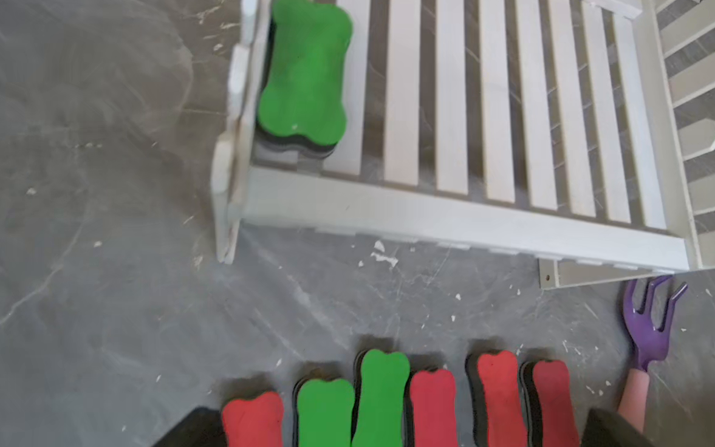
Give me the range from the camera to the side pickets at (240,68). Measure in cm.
~15.6 cm.

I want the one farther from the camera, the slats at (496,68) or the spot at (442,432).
The spot at (442,432).

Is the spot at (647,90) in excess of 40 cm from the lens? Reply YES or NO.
NO.

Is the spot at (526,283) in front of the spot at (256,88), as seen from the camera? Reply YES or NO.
NO.

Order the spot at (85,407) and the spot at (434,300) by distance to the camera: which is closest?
The spot at (85,407).

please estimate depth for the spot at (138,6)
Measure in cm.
~32.7 cm.

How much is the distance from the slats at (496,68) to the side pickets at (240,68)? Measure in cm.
~16.4 cm.

